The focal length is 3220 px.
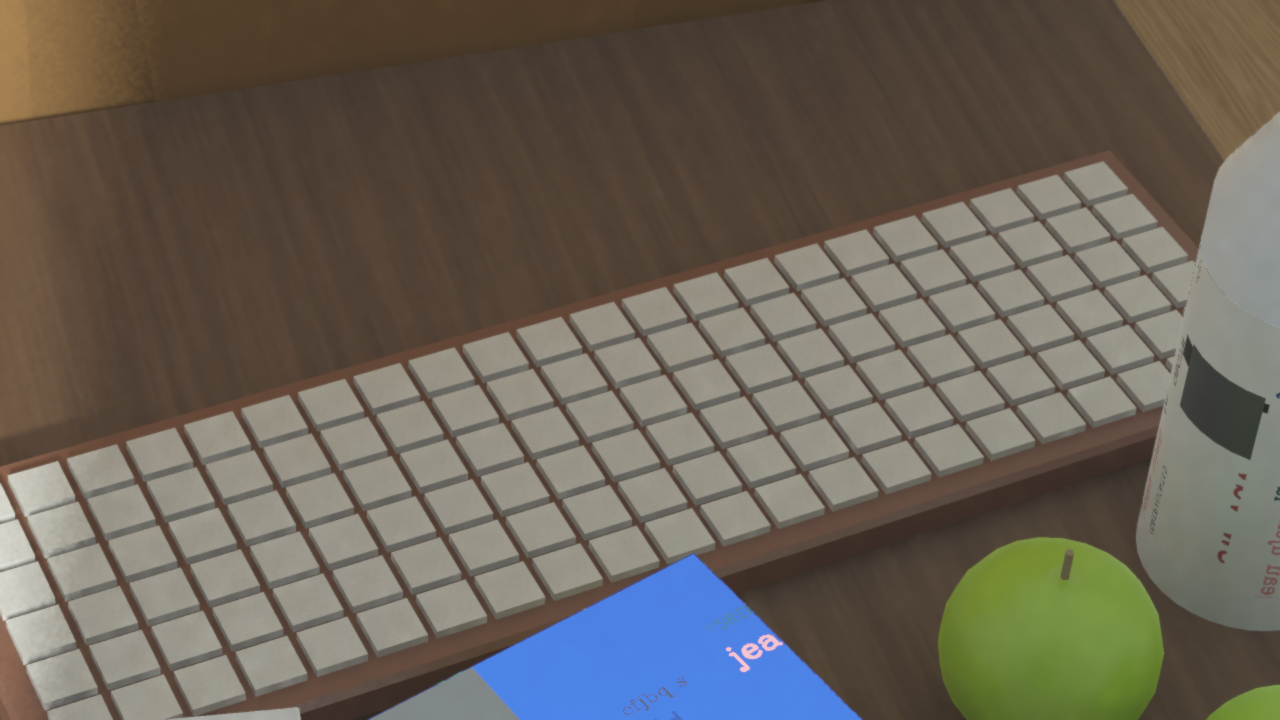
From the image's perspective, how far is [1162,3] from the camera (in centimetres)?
248.6

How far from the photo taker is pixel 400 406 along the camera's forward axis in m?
1.02

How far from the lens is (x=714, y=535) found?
987 mm

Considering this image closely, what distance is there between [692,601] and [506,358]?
1.448 feet

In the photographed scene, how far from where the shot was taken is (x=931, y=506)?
100.3 cm

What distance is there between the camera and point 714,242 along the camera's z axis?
1110 millimetres

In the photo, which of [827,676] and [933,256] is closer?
[827,676]

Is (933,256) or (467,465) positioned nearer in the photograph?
(467,465)

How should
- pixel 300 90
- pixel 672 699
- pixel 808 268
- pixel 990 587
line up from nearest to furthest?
pixel 672 699 < pixel 990 587 < pixel 808 268 < pixel 300 90

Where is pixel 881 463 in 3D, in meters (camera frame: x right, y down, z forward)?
(0.076, 0.032, 1.010)

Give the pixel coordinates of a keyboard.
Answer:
(594, 457)

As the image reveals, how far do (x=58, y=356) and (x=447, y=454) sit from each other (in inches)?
5.58

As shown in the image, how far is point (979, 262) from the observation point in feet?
3.55

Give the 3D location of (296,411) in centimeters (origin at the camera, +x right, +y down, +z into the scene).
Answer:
(-10.8, 1.6, 101.3)

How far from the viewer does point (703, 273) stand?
42.37 inches

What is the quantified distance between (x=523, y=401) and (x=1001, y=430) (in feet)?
0.50

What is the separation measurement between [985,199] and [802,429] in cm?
13.5

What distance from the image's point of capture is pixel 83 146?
1.13 m
